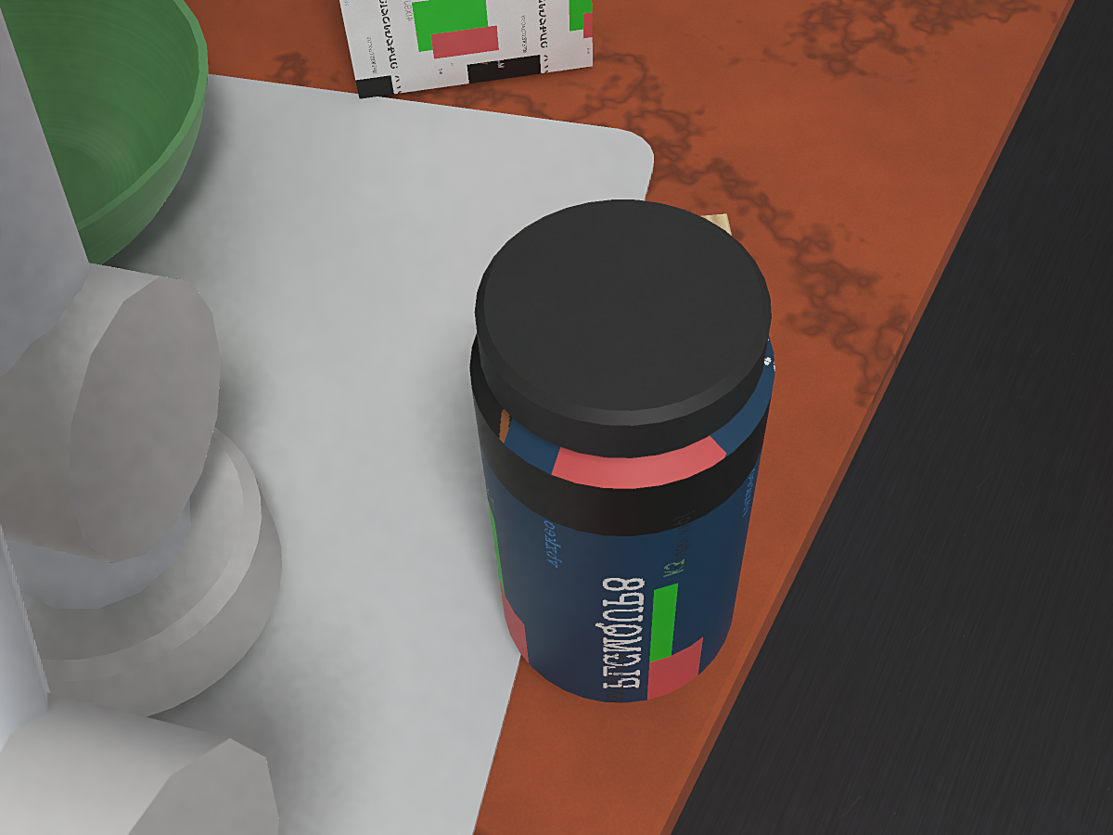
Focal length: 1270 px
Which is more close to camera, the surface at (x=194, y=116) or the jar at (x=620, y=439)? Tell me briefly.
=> The jar at (x=620, y=439).
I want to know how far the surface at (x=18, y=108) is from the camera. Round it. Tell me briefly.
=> Roughly 24 cm from the viewpoint.
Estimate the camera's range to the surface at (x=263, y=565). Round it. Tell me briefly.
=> Looks like 35 cm.
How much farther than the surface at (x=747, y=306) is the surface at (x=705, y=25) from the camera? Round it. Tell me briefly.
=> Estimated 26 cm.
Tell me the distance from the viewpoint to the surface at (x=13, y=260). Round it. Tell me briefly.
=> About 25 cm.
